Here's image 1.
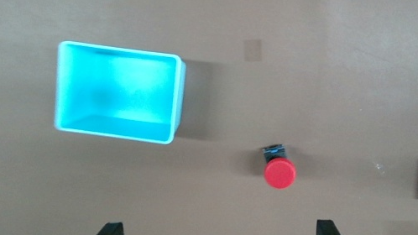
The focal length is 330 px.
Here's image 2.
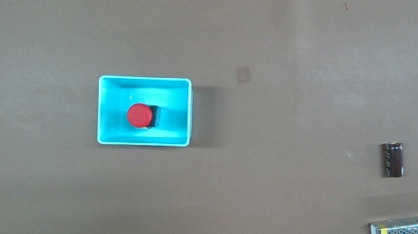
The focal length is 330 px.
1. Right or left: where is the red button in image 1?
Right
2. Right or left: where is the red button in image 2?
Left
